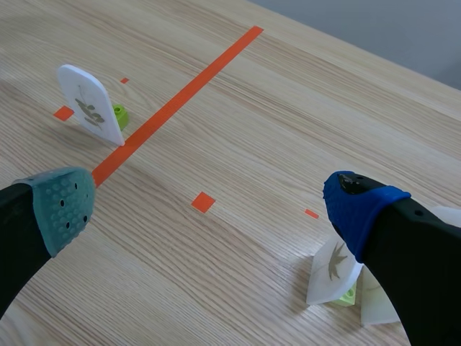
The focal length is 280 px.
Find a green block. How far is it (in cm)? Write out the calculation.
Position in the image: (124, 115)
Endpoints: (118, 105), (125, 126)
Size in pixels = √((125 - 118)² + (126 - 105)²) = 22 px
Real size ≈ 2.7 cm
Distance from the camera = focal length × real size / size in pixels = 280 × 2.7 / 22 = 34.4 cm
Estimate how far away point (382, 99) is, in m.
0.427
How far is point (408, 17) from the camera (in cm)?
105.3
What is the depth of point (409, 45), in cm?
117.6
